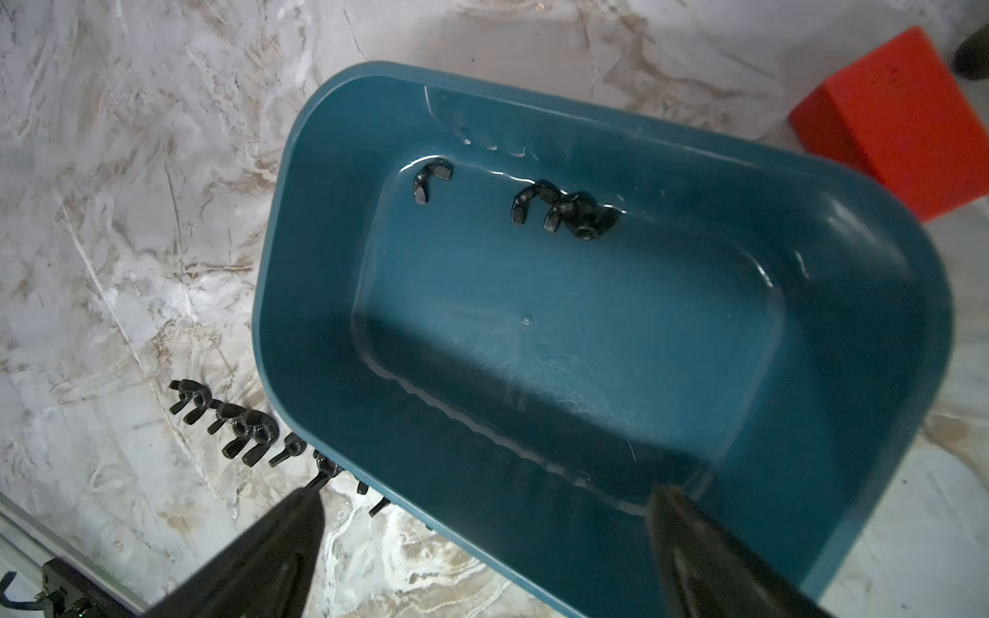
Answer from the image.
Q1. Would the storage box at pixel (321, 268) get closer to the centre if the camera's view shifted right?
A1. No.

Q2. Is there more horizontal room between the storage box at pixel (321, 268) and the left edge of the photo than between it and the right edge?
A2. No.

